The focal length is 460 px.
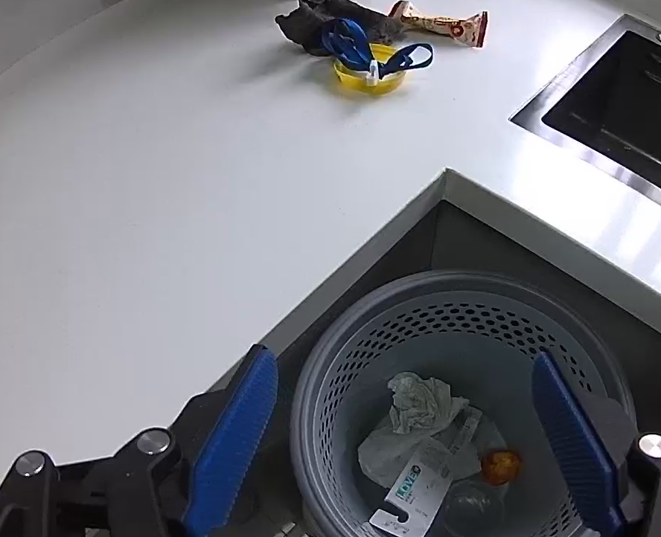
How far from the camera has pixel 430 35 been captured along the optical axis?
1.605 ft

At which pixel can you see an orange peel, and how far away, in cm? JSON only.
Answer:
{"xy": [500, 465], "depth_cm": 48.1}

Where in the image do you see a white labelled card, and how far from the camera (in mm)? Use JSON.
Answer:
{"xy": [417, 493], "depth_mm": 411}

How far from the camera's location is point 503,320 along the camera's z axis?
0.398 metres

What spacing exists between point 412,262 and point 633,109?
0.504 m

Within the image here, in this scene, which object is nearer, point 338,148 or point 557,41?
point 338,148

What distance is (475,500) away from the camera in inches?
17.90

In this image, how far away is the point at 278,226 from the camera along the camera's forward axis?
332 millimetres

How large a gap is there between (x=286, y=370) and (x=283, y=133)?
20.3cm

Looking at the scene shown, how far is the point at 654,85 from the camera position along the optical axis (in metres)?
0.534

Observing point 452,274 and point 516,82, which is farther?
point 516,82

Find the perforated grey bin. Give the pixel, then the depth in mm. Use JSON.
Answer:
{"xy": [324, 378], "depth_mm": 351}

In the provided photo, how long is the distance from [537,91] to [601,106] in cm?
26.4

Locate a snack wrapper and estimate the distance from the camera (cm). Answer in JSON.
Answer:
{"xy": [443, 21], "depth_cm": 45.7}

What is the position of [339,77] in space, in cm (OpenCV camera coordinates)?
(0.4, -18.7, 42.4)

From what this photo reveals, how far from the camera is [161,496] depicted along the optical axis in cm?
7.1

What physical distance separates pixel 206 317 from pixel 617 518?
269mm

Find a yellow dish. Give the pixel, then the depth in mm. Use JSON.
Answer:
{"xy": [354, 82], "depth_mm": 419}

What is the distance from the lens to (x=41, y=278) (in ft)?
1.052

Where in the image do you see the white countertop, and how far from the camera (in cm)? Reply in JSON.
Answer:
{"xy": [145, 184], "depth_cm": 37.0}

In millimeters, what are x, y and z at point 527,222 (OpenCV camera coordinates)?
(150, -35, 326)

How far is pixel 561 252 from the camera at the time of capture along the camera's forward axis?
31.9 cm

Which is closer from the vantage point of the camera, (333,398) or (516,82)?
(333,398)
